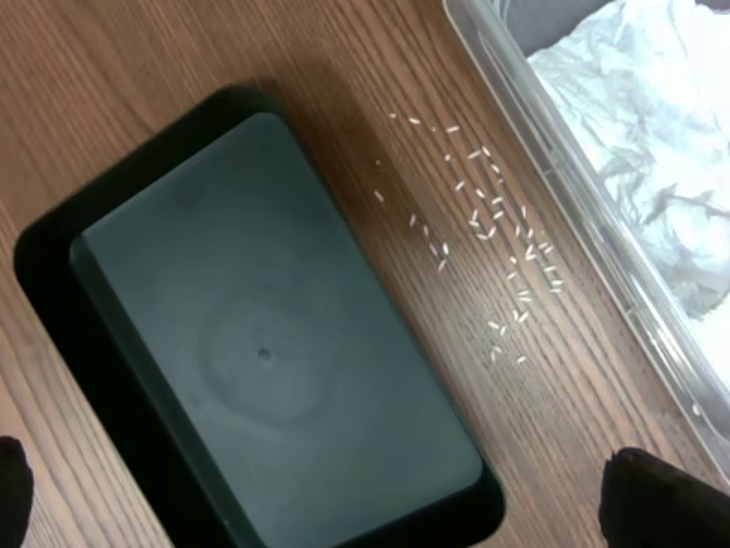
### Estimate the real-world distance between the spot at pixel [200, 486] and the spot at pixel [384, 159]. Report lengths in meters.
0.237 meters

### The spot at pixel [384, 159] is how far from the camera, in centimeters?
33.9 centimeters

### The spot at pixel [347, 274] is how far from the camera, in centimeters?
35.0 centimeters

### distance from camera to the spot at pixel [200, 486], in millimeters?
382 millimeters

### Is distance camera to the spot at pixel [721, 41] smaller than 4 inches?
no

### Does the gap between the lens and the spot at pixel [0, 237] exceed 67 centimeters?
no

